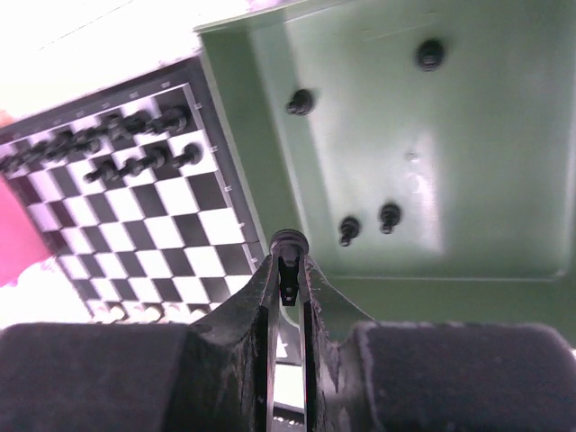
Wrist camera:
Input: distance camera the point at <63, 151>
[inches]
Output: 12.1 in.
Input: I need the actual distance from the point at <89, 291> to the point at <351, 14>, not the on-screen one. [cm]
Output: 40.0 cm.
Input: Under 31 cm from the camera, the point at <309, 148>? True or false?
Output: True.
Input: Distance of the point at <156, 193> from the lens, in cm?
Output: 29.9 cm.
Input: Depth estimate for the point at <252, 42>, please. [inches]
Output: 8.8 in.
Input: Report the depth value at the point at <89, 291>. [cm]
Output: 41.3 cm.
